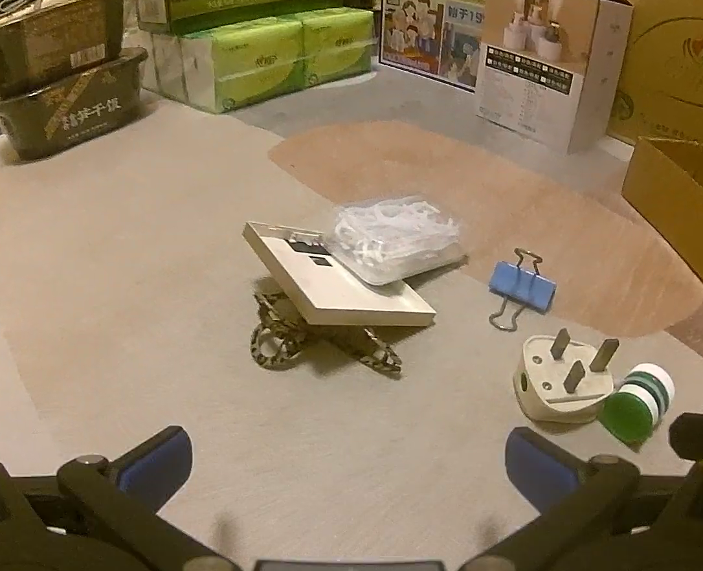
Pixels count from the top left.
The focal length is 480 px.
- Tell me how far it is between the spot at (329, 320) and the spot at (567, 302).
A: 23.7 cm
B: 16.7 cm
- B
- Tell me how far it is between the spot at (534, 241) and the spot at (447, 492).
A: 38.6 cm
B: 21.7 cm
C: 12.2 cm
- B
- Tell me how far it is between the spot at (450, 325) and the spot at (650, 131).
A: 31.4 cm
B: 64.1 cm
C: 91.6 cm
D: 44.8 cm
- D
